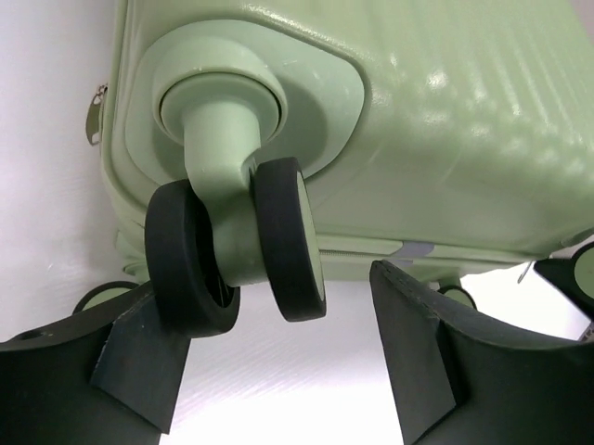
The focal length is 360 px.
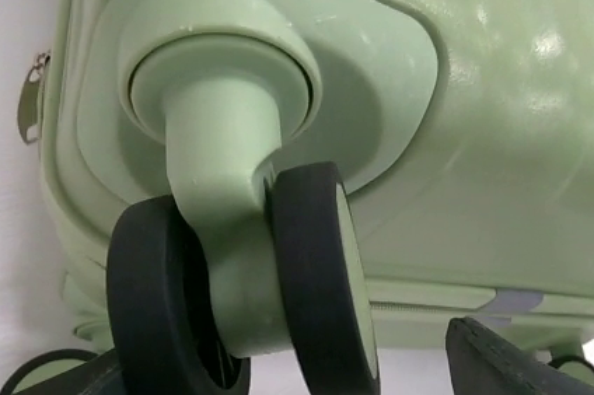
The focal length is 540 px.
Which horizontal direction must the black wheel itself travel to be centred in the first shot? right
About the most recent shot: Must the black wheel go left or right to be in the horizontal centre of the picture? right
